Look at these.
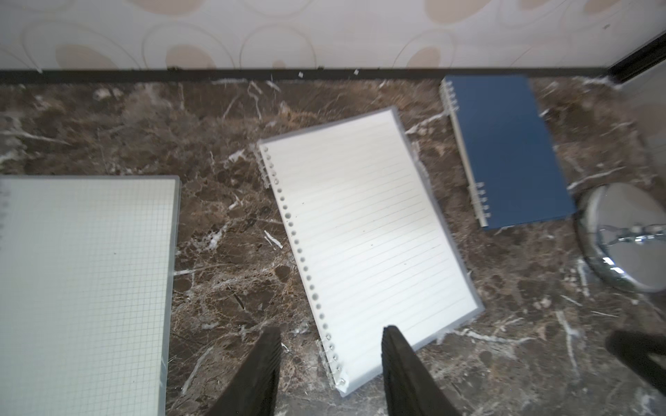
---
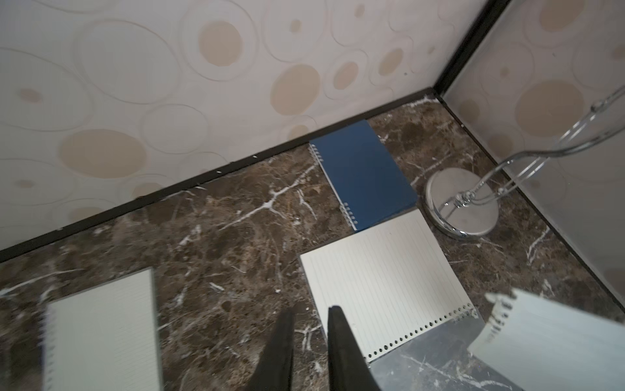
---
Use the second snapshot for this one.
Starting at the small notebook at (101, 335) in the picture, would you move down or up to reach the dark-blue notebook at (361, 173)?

up

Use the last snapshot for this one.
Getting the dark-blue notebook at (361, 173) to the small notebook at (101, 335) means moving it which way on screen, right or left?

left

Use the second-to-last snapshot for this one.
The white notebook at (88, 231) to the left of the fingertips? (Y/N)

Y

